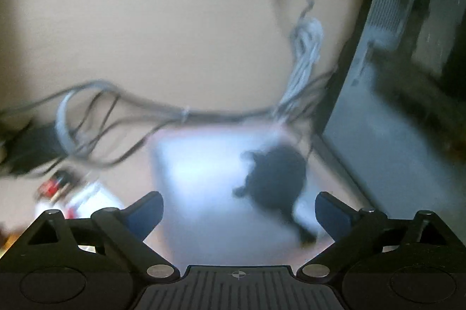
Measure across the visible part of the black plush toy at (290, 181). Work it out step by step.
Real size ≈ 7.5 cm
Edges: (269, 212), (306, 161)
Size in pixels = √((306 − 269)² + (212 − 161)²) = 63 px
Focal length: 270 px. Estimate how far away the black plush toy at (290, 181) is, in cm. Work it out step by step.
Depth = focal length × real size ÷ size in pixels = 270 × 7.5 ÷ 63 = 32.1 cm
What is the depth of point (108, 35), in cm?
30.1
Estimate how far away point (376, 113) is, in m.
0.328
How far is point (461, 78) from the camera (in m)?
0.210
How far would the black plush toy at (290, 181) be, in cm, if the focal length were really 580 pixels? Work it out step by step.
Depth = focal length × real size ÷ size in pixels = 580 × 7.5 ÷ 63 = 69.0 cm
